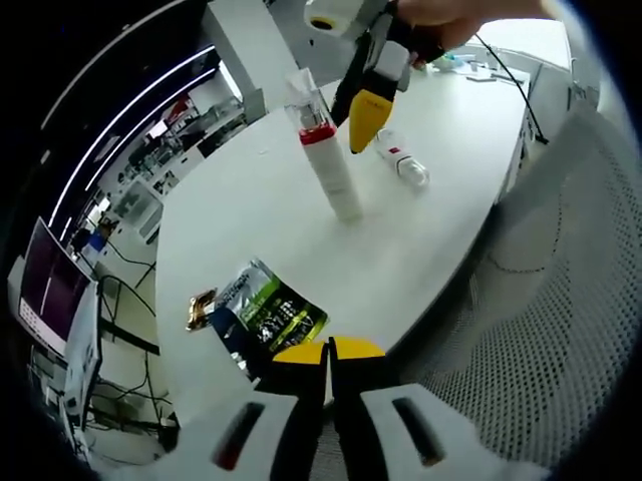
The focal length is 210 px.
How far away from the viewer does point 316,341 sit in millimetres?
195

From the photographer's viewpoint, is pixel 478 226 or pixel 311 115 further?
pixel 478 226

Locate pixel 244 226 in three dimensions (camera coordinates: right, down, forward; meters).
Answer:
(-0.145, -0.024, 0.363)

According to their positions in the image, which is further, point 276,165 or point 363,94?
point 276,165

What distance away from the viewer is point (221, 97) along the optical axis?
392.3 cm

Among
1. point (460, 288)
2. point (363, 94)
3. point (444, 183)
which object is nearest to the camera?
point (363, 94)

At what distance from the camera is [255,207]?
388mm

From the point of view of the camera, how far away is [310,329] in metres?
0.204

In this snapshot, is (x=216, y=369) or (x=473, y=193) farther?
(x=473, y=193)

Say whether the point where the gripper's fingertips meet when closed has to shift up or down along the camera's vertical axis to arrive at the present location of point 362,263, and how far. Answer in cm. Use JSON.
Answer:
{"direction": "up", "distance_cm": 2.5}

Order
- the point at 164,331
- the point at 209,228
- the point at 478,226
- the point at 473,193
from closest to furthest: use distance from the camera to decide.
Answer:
the point at 478,226 < the point at 473,193 < the point at 164,331 < the point at 209,228

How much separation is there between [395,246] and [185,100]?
5.826 meters

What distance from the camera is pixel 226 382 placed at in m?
0.192

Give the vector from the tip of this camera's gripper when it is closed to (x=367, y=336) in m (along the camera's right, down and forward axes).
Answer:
(0.043, 0.040, 0.057)

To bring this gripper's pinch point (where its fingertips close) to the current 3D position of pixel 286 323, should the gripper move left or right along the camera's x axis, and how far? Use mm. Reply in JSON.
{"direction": "left", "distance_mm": 39}

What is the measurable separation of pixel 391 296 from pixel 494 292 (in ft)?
0.356

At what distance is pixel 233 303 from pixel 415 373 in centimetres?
23.5

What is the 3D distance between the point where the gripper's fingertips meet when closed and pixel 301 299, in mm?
108

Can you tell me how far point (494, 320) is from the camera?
5.35 inches

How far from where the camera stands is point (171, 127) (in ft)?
11.492

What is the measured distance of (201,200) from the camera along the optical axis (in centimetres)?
55.1

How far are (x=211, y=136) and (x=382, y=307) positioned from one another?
2.884m

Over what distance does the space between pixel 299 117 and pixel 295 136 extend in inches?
16.92

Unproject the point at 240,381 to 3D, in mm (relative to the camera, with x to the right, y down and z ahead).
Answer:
(-97, 162, 190)

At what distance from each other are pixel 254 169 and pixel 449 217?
47.7 centimetres

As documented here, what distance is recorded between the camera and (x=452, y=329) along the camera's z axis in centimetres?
15.5

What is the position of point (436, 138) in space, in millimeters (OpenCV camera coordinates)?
(216, -195, 330)
